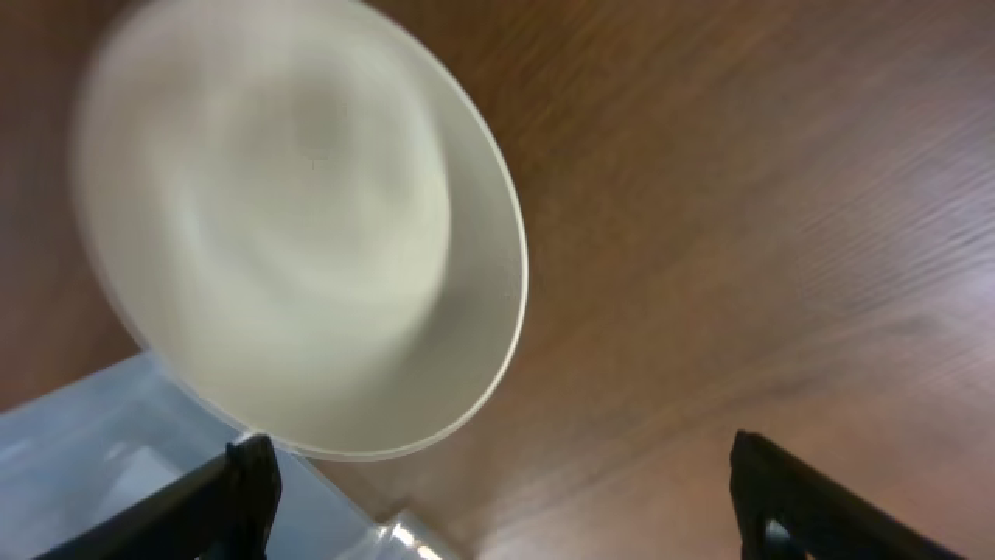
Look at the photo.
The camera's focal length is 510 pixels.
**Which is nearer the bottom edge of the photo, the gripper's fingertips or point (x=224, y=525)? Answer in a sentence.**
Point (x=224, y=525) is nearer the bottom of the photo than the gripper's fingertips.

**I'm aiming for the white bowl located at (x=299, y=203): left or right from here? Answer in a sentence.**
Measured against the claw, the white bowl located at (x=299, y=203) lies left.

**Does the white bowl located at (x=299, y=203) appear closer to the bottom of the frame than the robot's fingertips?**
No.

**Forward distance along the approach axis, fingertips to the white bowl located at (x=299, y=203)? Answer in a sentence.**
Counting only the direction the gripper points, the white bowl located at (x=299, y=203) is ahead of the jaw tips by 6.8 inches.

